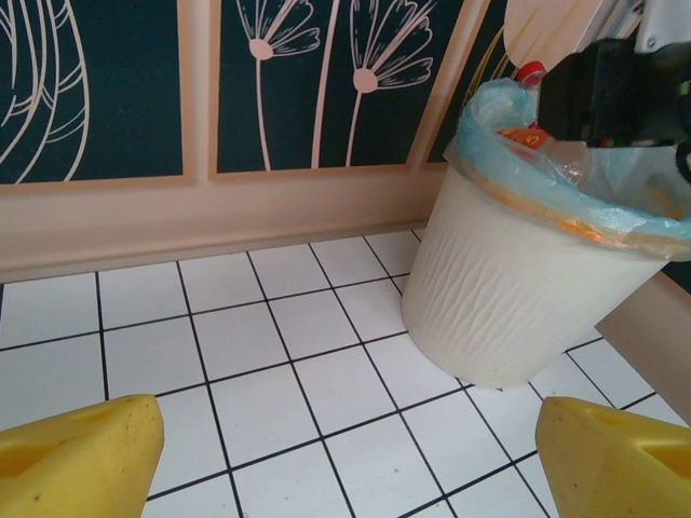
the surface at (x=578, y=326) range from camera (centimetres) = 46
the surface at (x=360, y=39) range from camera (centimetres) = 53
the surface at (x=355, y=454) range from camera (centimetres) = 45
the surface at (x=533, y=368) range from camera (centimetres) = 53
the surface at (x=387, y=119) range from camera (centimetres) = 63
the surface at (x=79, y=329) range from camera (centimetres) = 49
